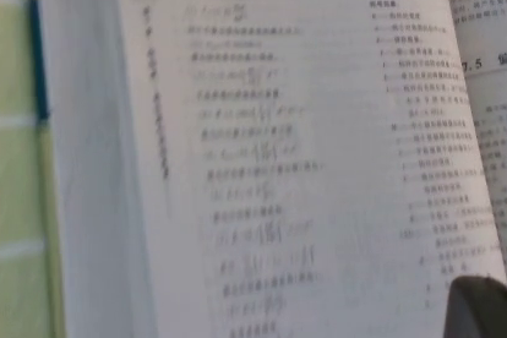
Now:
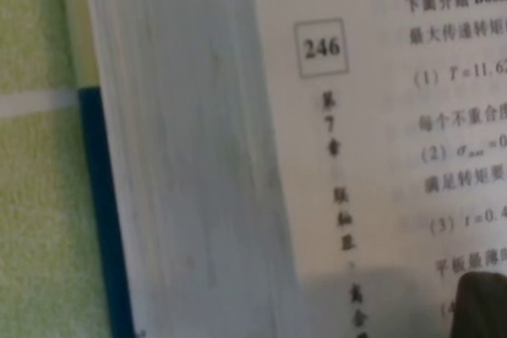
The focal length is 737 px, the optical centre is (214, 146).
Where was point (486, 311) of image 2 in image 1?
on the gripper
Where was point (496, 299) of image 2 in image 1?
on the gripper
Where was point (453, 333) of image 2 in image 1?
on the gripper
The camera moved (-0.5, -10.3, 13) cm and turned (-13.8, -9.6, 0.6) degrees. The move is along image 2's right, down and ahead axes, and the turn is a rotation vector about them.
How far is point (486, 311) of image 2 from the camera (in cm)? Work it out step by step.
Same point in image 1: it moves with the camera, so can't triangulate
Depth ≈ 9.8 cm
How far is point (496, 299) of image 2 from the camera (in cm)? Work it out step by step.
Same point in image 1: it moves with the camera, so can't triangulate
Depth ≈ 10.1 cm
